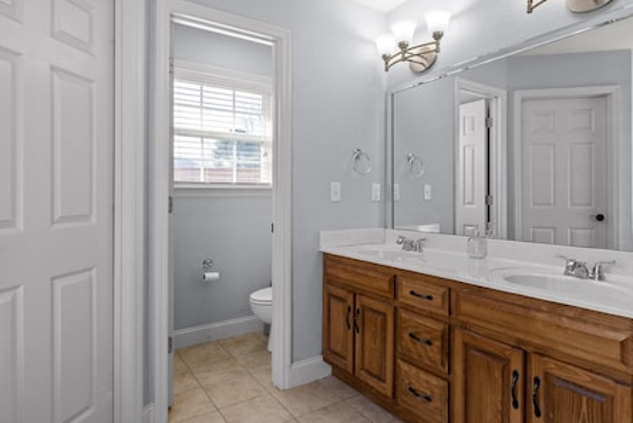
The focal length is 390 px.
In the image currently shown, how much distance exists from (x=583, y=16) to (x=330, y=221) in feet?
5.47

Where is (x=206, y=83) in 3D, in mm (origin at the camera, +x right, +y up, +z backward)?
(-863, 1024, -3153)

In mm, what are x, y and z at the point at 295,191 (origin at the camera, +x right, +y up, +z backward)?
(-122, 123, -2371)

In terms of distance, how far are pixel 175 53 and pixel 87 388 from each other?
233 cm

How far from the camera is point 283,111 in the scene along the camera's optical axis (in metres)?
2.31

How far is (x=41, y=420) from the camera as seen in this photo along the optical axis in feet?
4.90

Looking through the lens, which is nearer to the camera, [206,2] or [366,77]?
[206,2]

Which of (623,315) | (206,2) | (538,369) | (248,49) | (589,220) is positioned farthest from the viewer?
(248,49)

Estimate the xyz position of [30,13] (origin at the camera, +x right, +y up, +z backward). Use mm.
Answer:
(-994, 693, -1410)

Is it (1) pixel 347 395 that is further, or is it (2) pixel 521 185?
(1) pixel 347 395

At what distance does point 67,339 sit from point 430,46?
237 cm

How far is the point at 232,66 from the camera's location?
3.24 metres

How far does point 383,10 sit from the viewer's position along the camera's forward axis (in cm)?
271

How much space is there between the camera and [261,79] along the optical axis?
337 cm

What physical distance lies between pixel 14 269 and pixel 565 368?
1.84 metres

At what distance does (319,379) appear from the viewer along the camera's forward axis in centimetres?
249

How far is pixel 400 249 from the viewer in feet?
8.15

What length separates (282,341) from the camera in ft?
7.80

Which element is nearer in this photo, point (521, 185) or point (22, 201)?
point (22, 201)

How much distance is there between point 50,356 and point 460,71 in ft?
7.71

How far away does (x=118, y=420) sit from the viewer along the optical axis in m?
1.85

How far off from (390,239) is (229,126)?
1647 millimetres

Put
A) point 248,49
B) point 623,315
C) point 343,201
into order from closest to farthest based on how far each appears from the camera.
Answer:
1. point 623,315
2. point 343,201
3. point 248,49
